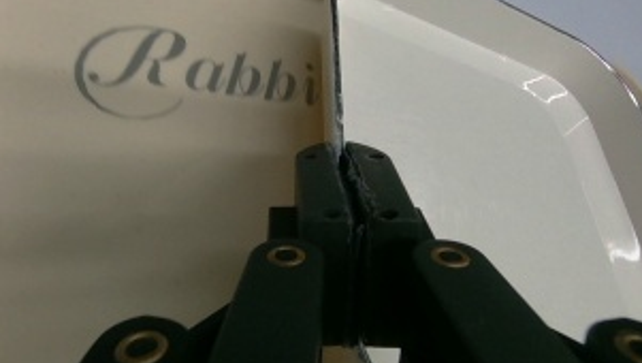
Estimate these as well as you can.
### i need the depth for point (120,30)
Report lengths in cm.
13.3

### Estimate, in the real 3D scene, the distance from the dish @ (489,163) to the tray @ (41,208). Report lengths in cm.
14.3

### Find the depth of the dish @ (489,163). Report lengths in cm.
17.1

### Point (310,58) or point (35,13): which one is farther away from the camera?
point (310,58)

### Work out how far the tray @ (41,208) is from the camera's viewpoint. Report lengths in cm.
10.4

